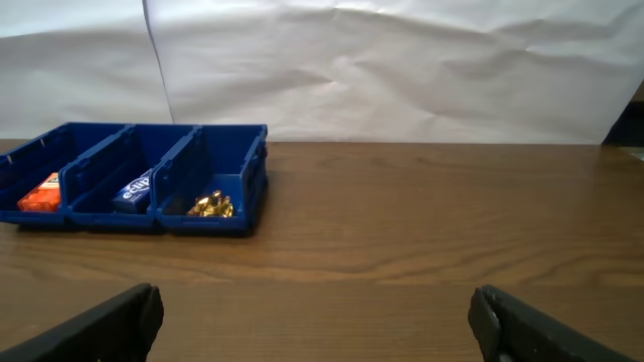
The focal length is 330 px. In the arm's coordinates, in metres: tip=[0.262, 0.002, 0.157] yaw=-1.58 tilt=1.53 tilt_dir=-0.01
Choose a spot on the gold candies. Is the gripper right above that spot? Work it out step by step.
Gold candies: at (209, 205)
Going straight down, the gripper lands: below the picture
Offset right in the picture ≈ -0.144 m
Offset up in the picture ≈ 0.269 m
Picture right, in the arm's axes = (cos(yaw), sin(yaw)) = (cos(-1.58), sin(-1.58)) = (-0.009, -1.000)
Picture up, in the arm's axes = (-sin(yaw), cos(yaw)) = (1.000, -0.009)
Move = offset right · picture right + offset up · picture up = -0.144 · (-0.009, -1.000) + 0.269 · (1.000, -0.009) = (0.270, 0.142) m
New position = tip + move = (0.262, 0.002) + (0.270, 0.142) = (0.532, 0.144) m
Length of the move = √(0.270² + 0.142²) = 0.305 m
Lined up (within 0.02 m)? 0.305 ≥ 0.02, so no
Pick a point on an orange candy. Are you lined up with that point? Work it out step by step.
Orange candy: at (37, 193)
Going straight down, the gripper lands: below the picture
Offset right in the picture ≈ -0.336 m
Offset up in the picture ≈ 0.247 m
Picture right, in the arm's axes = (cos(yaw), sin(yaw)) = (cos(-1.58), sin(-1.58)) = (-0.009, -1.000)
Picture up, in the arm's axes = (-sin(yaw), cos(yaw)) = (1.000, -0.009)
Move = offset right · picture right + offset up · picture up = -0.336 · (-0.009, -1.000) + 0.247 · (1.000, -0.009) = (0.250, 0.334) m
New position = tip + move = (0.262, 0.002) + (0.250, 0.334) = (0.512, 0.336) m
Length of the move = √(0.250² + 0.334²) = 0.417 m
Lined up (within 0.02 m)? 0.417 ≥ 0.02, so no
